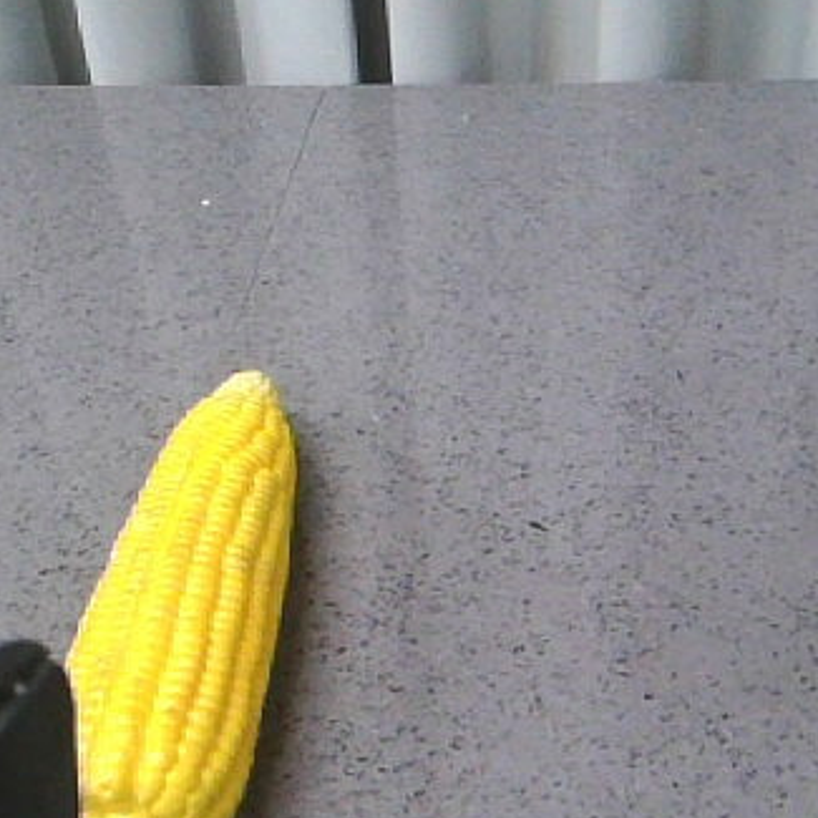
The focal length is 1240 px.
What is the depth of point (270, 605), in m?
0.336
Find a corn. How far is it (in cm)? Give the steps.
Pixel: (172, 650)
Edge pixels: (88, 607), (274, 642)
Apparent span = sqrt((274 - 88)^2 + (642 - 607)^2) = 189 px
Physical span: about 4.8 cm
Distance = focal length * physical span / apparent span = 1240 * 4.8 / 189 = 31.5 cm
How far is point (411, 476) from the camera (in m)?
0.420
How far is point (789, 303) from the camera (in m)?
0.498
